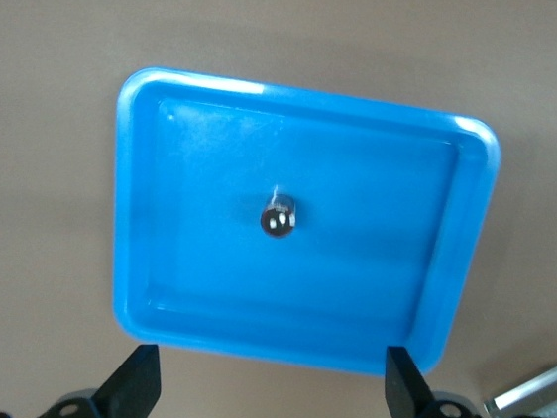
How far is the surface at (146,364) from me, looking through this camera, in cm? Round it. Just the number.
14
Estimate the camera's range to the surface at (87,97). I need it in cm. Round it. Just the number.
36
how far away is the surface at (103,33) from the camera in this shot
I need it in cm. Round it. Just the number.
34
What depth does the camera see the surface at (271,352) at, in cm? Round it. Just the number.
38
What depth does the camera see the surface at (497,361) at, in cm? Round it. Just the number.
40
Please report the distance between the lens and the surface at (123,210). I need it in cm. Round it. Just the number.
36
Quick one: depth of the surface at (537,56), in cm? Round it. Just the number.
33
